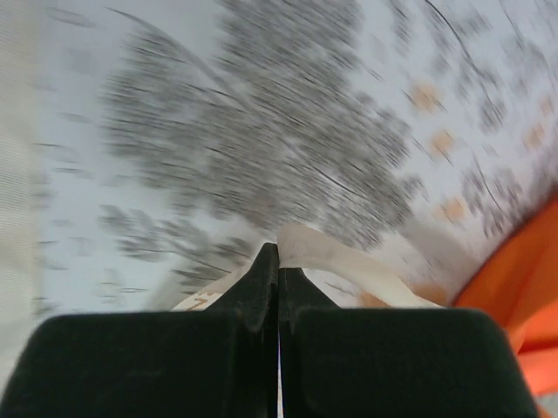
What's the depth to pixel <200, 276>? around 16.2 cm
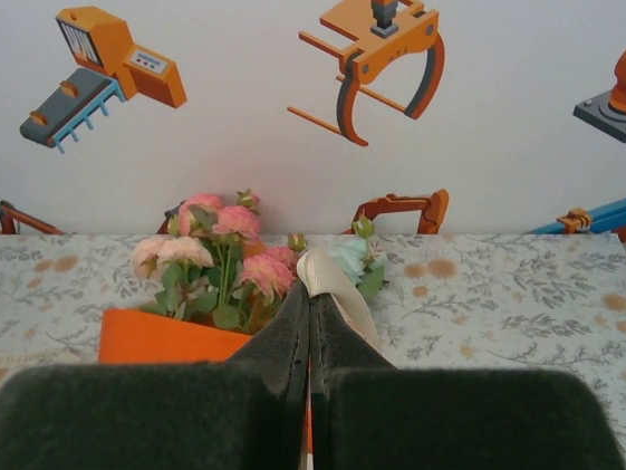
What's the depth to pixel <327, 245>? around 70.3 cm
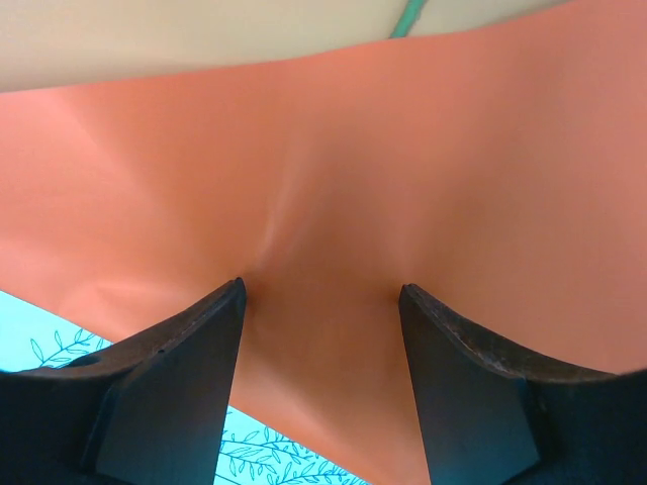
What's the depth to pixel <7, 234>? around 14.0 cm
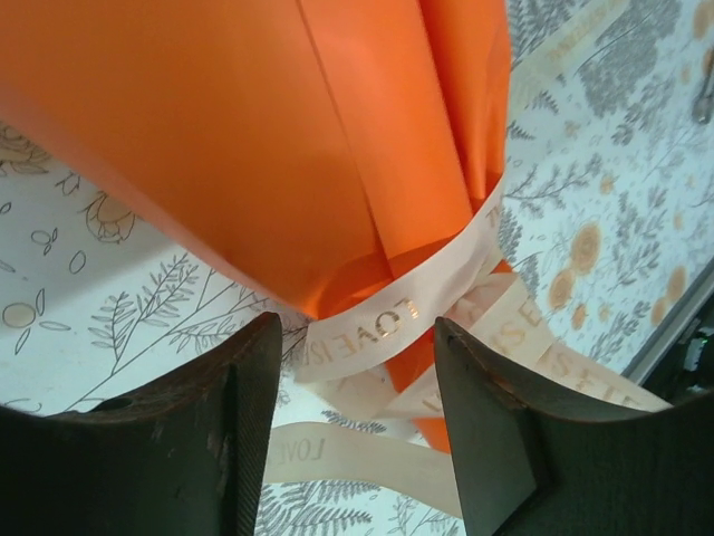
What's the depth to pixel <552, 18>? around 27.7 cm
